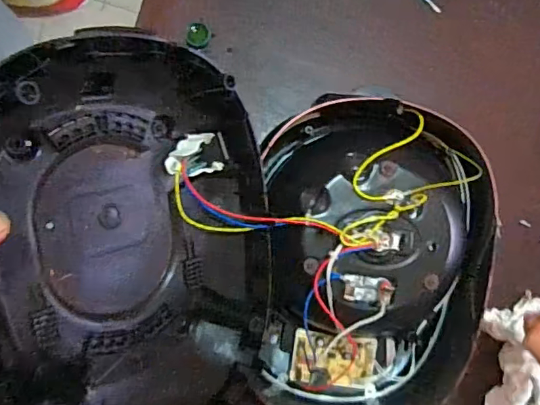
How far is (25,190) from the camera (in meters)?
0.362

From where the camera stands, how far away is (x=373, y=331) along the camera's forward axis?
0.578m

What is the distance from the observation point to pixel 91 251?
41.0 centimetres

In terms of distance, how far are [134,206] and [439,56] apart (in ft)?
1.629

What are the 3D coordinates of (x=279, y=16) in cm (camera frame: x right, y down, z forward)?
(1.3, -25.9, 70.4)

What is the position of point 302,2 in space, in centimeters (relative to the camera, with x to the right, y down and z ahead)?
(4.6, -28.0, 70.8)

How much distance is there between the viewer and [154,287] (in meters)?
0.452

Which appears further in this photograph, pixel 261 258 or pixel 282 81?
pixel 282 81

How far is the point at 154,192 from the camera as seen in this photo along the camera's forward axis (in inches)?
17.58

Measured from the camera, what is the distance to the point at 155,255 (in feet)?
1.484

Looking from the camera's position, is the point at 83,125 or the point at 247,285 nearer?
the point at 83,125

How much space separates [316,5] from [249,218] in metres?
0.388

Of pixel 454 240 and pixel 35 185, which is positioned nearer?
pixel 35 185

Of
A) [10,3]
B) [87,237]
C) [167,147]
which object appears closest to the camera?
[87,237]

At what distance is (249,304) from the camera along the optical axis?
49.4 centimetres

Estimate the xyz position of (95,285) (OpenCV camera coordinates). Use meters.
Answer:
(-0.148, 0.071, 0.414)

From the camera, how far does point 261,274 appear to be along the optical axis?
1.638 ft

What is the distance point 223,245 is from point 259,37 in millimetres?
347

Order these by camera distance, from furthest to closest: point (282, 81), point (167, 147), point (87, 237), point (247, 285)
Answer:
point (282, 81) > point (247, 285) > point (167, 147) > point (87, 237)

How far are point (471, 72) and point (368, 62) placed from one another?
14.5cm

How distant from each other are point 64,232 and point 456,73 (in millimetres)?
574

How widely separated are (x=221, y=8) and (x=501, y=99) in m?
0.410

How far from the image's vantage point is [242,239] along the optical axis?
0.492 meters
